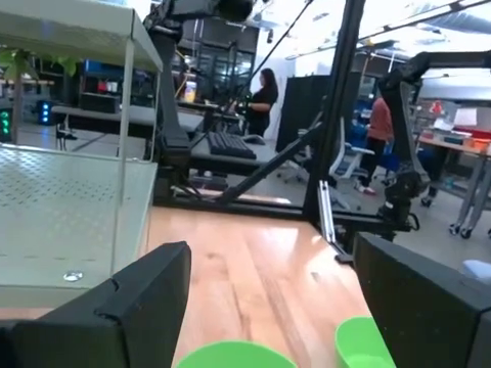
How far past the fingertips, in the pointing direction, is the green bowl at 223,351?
13.3 centimeters.
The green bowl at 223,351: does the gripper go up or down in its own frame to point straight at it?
Down.
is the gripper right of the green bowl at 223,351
Yes.
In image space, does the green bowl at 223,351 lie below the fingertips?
Yes.
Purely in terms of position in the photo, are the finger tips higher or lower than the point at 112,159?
Lower.
